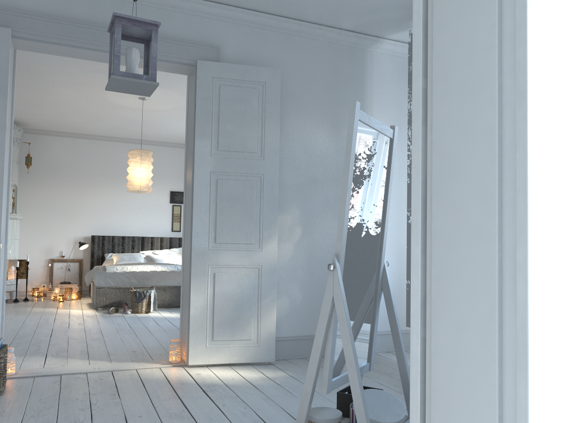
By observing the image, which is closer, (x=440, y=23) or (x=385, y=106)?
(x=440, y=23)

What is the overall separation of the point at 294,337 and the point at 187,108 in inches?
82.6

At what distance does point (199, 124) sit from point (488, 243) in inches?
120

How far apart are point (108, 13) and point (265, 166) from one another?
1610mm

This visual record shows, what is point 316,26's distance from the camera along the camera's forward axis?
13.9 feet

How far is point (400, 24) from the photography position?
423 cm

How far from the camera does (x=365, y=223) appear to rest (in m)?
2.12

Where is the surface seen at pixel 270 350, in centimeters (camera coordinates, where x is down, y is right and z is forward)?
(108, -9, 385)

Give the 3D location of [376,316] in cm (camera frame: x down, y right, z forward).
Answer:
(48, 44, 229)

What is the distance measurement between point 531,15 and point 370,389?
155cm

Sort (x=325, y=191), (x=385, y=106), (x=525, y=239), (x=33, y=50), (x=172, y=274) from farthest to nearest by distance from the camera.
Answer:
(x=172, y=274) → (x=385, y=106) → (x=325, y=191) → (x=33, y=50) → (x=525, y=239)

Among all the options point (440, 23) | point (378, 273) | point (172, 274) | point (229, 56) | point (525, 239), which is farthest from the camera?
point (172, 274)

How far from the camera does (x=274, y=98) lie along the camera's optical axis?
3.99 meters

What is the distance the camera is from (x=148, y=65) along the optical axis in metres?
2.47

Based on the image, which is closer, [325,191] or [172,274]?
[325,191]

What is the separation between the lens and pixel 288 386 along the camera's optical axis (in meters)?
3.26

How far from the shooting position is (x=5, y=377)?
314cm

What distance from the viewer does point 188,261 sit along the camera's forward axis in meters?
3.84

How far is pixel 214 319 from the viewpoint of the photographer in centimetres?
376

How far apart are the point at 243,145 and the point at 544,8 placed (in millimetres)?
2995

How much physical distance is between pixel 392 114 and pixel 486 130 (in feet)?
11.9

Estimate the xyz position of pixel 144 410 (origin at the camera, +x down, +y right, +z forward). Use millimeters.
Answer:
(1104, -758, 2726)

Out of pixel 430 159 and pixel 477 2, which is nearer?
pixel 477 2
